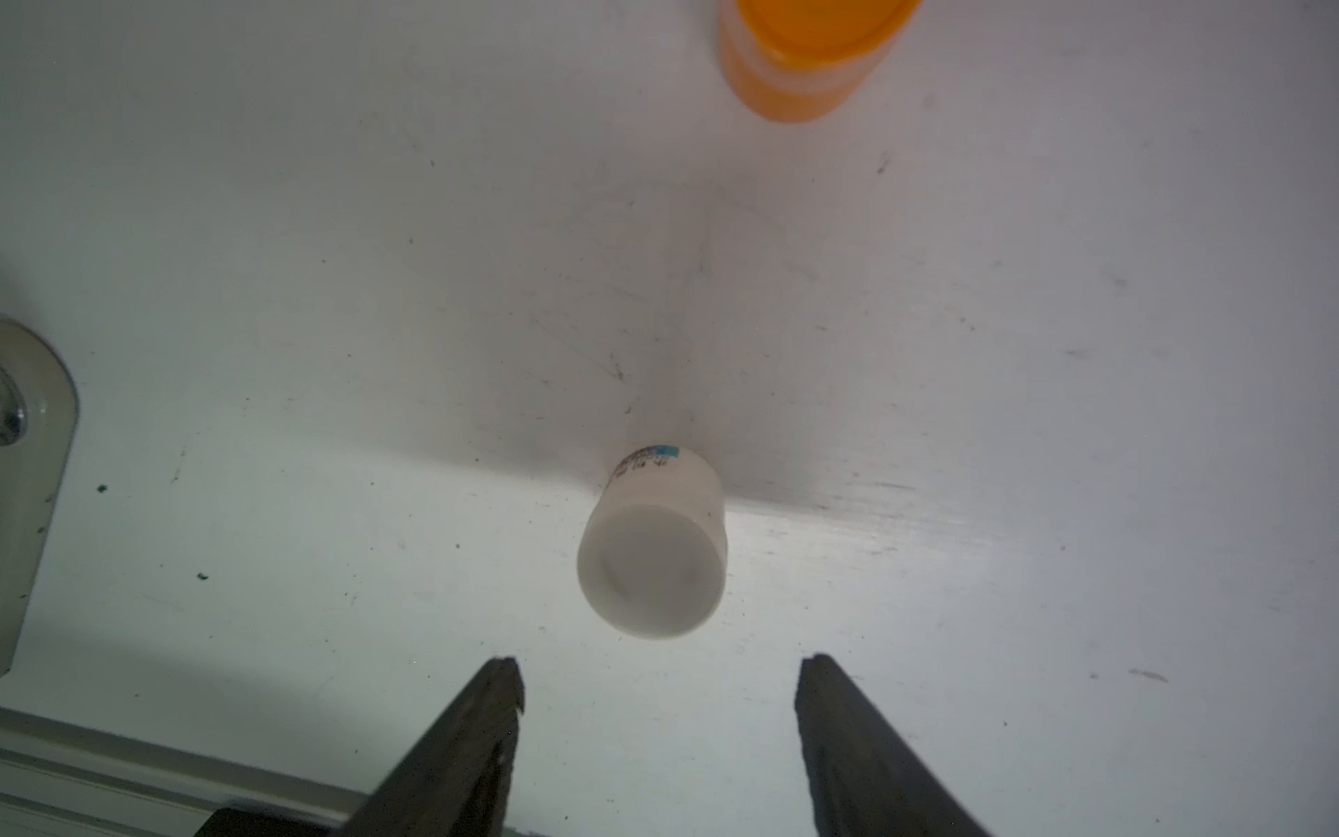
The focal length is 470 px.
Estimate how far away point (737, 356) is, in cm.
12.1
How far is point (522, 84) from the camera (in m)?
0.110
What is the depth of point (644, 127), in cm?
10.9
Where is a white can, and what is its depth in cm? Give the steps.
Location: (653, 552)
Opposite edges: (582, 534), (728, 548)
Apparent span = sqrt((728 - 582)^2 + (548 - 534)^2) = 147 px
Real span ≈ 3.2 cm
Distance from the camera = focal length * real span / apparent span = 470 * 3.2 / 147 = 10.2 cm
